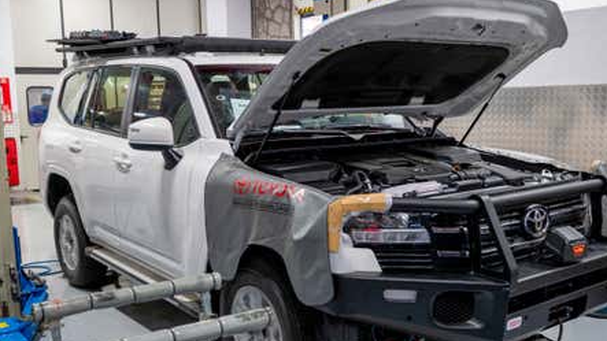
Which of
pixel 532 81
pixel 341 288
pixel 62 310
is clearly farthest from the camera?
pixel 532 81

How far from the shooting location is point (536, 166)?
3.55m

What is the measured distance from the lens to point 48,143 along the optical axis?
4791mm

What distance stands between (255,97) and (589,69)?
3.24 meters

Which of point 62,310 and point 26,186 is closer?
point 62,310

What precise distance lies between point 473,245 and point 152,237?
1.87 meters

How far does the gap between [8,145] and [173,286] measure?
330 inches

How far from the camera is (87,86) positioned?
4518 mm

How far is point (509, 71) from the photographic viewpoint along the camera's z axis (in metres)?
3.54

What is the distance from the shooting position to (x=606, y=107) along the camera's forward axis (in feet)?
15.3

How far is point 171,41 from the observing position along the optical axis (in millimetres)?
3657

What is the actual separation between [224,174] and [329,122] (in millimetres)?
954

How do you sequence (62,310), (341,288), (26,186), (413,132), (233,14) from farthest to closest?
(233,14) → (26,186) → (413,132) → (341,288) → (62,310)

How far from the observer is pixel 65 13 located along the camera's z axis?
10.6 metres

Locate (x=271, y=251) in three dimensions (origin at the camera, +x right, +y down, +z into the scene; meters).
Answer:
(-0.14, 0.36, 2.82)

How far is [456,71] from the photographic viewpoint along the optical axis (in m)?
3.46

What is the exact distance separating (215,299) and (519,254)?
1.54 meters

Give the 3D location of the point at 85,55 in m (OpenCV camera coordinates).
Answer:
(-1.61, -0.85, 4.73)

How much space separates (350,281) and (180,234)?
1.23 metres

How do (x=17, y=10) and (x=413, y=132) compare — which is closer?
(x=413, y=132)

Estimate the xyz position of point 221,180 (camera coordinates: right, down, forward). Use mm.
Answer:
(-386, 46, 2992)

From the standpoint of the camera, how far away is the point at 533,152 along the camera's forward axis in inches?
203

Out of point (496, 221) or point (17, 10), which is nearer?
point (496, 221)
